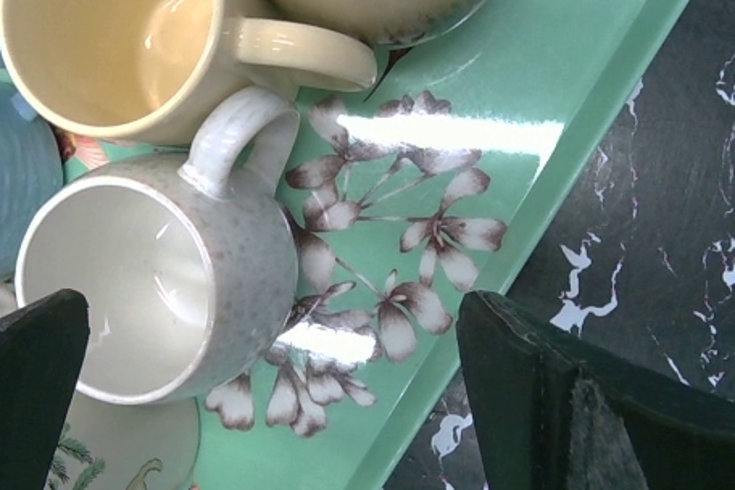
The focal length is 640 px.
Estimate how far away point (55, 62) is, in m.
0.23
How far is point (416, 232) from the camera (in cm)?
27.3
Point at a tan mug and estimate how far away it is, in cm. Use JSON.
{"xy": [134, 23], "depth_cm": 27.0}
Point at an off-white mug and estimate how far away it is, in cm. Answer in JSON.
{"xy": [173, 240], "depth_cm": 29.2}
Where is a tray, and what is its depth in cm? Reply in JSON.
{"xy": [532, 79], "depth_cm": 25.7}
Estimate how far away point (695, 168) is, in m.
0.25
